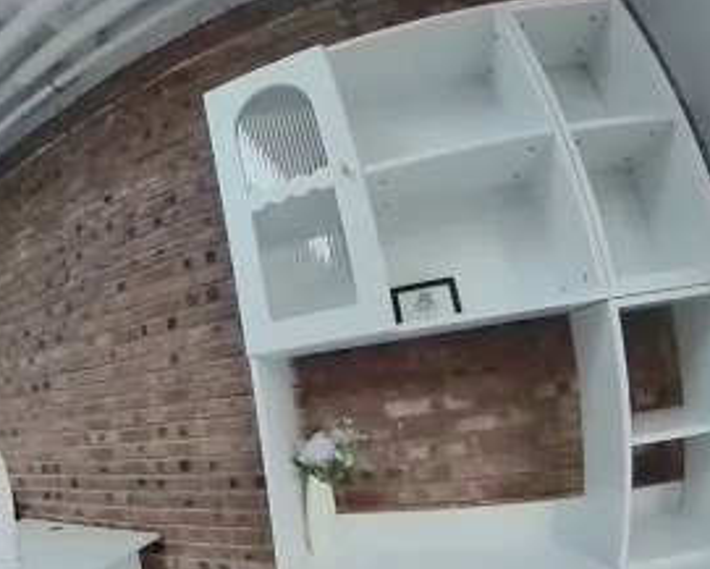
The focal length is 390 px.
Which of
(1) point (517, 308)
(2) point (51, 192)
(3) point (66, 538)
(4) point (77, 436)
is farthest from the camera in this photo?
(2) point (51, 192)

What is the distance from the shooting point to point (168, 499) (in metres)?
1.017

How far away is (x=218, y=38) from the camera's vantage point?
128.2 centimetres

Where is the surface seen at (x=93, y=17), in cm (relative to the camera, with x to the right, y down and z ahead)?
(-76.0, -94.6, 105.4)

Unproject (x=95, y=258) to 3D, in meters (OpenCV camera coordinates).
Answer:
(-0.884, -0.131, 1.207)

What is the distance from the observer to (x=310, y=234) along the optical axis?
31.01 inches

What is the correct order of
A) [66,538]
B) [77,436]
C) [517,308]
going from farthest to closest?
[77,436] > [66,538] > [517,308]

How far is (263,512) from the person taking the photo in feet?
3.222

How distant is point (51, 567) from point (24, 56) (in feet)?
6.853

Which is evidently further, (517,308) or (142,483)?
(142,483)

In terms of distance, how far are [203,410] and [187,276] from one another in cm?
41.5

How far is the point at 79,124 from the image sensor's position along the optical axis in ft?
4.365

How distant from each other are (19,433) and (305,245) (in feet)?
4.697

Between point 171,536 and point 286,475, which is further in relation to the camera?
point 171,536

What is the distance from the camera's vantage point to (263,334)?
0.760m

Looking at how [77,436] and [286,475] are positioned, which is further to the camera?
[77,436]

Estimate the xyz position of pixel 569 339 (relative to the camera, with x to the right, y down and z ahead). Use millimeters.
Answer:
(528, 113, 989)

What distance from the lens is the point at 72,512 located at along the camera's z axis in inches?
40.90

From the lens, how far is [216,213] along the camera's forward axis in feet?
3.815

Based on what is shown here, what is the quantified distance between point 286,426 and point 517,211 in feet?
2.420

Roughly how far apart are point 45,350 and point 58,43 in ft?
3.746

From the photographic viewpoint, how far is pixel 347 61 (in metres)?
0.892

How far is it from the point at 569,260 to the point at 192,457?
1085 millimetres
